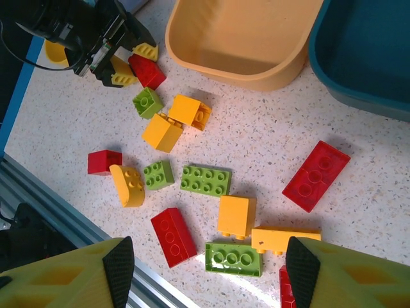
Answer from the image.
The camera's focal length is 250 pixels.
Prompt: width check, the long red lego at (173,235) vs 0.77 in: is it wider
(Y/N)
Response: Y

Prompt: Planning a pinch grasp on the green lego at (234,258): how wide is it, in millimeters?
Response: 35 mm, roughly.

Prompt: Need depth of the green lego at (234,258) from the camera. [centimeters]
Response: Looks like 27.6 cm.

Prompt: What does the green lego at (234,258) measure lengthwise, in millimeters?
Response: I'd guess 66 mm.

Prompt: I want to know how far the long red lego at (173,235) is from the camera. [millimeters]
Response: Somewhere near 299 mm.

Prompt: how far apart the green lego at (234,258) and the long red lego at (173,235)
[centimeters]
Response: Just about 7.6 cm.

